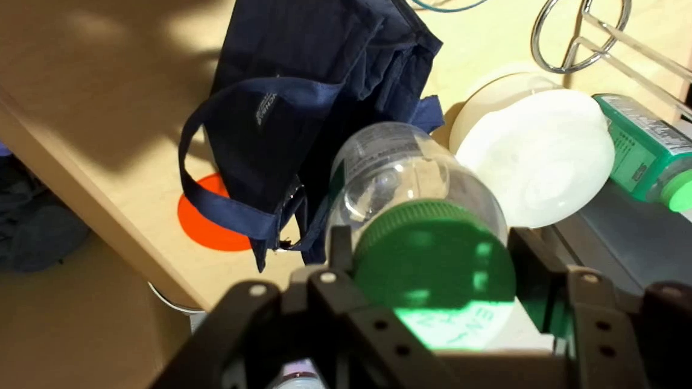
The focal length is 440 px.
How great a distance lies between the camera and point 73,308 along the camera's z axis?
0.841 m

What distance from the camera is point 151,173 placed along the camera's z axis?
60.3 cm

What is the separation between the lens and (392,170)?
0.182 m

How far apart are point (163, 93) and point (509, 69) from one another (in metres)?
0.460

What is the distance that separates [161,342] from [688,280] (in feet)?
2.753

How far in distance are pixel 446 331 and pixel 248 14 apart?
41.2cm

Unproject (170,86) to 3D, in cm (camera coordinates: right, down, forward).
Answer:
(-20.9, -12.9, 53.2)

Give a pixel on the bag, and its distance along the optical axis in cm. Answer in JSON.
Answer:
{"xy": [284, 64], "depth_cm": 38.7}

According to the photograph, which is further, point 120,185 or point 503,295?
point 120,185

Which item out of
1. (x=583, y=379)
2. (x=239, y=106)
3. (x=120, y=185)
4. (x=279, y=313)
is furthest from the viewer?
(x=120, y=185)

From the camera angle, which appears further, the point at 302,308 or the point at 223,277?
the point at 223,277

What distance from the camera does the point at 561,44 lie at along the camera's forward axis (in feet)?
2.021

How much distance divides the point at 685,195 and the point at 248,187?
557mm

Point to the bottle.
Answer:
(393, 148)

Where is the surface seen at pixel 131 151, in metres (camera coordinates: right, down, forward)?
(-0.278, -0.056, 0.576)

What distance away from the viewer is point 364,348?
0.088 metres

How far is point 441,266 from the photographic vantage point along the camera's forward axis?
0.478ft

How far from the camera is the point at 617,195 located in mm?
707

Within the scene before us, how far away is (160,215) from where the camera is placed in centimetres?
65.0
